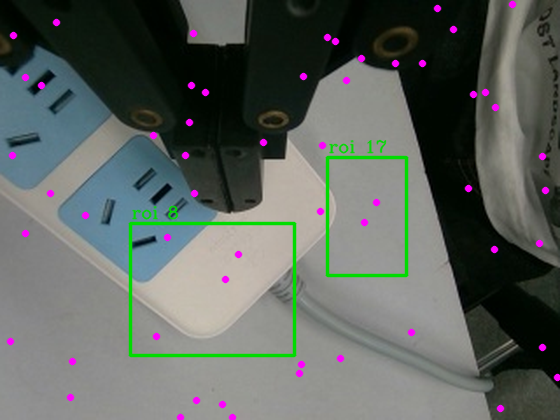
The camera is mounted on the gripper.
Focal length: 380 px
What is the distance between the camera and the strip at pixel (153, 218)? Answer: about 11 cm
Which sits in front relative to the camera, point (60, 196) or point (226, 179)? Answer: point (226, 179)
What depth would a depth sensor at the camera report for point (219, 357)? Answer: about 17 cm
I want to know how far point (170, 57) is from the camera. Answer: about 6 cm
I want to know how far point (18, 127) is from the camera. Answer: about 10 cm
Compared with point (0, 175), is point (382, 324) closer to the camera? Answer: no
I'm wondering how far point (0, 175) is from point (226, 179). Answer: about 6 cm
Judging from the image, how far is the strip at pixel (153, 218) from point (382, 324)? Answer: about 13 cm
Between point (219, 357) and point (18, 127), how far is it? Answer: about 12 cm
